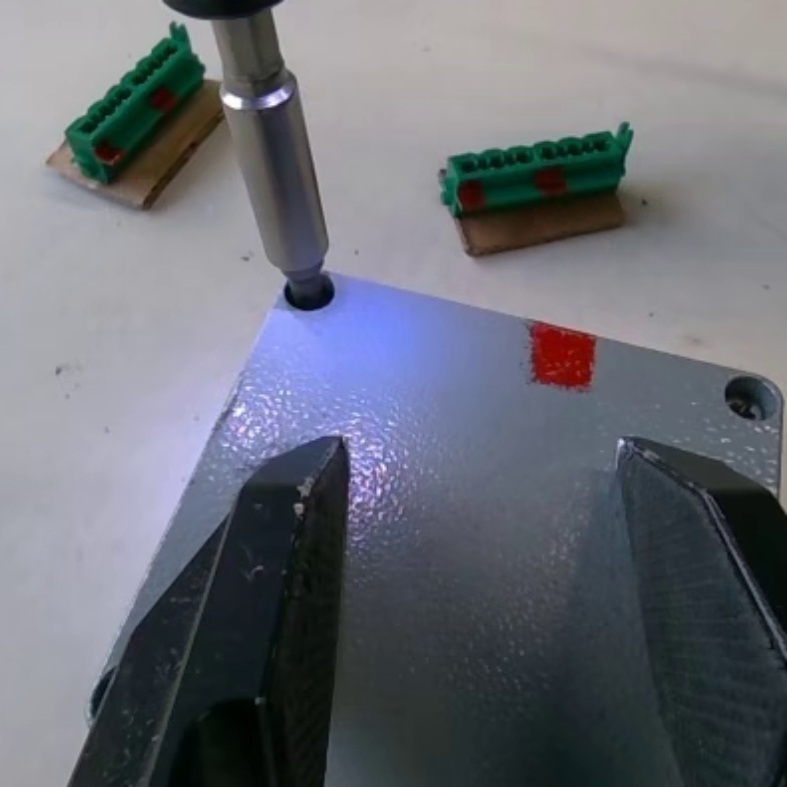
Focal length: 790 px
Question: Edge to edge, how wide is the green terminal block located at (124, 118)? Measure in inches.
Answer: 0.6 in

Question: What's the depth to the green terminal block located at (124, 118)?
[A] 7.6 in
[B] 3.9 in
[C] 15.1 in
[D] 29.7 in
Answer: A

